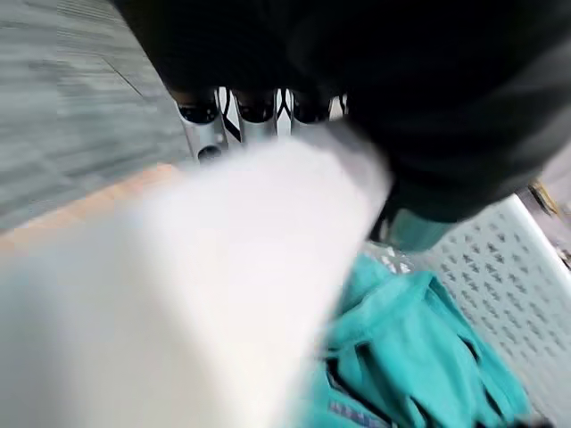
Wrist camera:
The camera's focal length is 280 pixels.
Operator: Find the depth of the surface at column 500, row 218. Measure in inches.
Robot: 7.8 inches
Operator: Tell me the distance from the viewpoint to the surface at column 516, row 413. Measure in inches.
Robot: 8.3 inches
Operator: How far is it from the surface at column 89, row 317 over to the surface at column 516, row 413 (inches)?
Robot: 11.6 inches
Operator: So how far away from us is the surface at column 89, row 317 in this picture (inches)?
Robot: 1.2 inches
